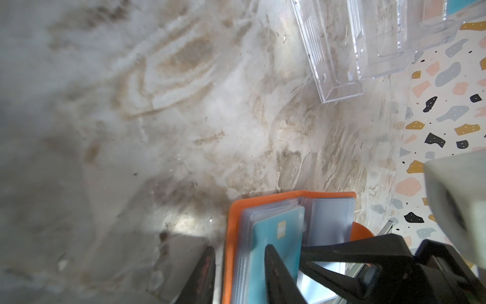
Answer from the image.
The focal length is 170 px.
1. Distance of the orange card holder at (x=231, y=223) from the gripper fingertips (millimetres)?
18
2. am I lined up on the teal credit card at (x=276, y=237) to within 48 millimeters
yes
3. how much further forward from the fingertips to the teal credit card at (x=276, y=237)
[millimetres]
19
